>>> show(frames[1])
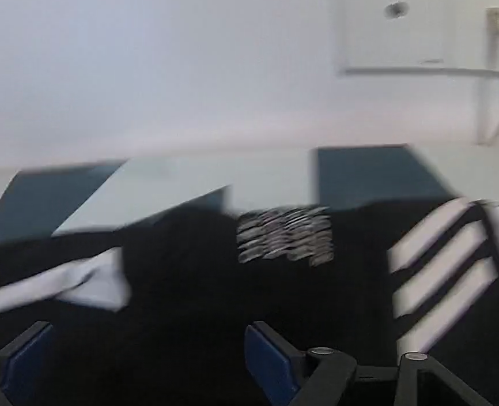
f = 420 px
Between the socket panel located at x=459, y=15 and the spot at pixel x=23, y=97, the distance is 0.342 m.
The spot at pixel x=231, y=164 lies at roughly 0.334 m from the camera.
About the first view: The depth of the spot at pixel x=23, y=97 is 0.311 m.
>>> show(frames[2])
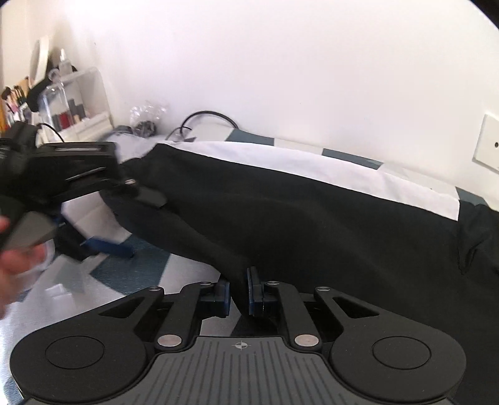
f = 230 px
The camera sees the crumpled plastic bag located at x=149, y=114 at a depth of 0.542 m.
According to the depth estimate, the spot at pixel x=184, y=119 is 0.510 m from the camera.
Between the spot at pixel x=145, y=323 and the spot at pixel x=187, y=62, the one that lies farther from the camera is the spot at pixel x=187, y=62.
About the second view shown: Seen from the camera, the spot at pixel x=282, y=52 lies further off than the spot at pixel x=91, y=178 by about 0.148 m.
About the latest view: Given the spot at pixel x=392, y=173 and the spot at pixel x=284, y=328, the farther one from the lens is the spot at pixel x=392, y=173.
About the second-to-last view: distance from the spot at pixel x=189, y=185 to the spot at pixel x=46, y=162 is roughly 0.139 m
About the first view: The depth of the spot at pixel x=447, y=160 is 0.319 m.
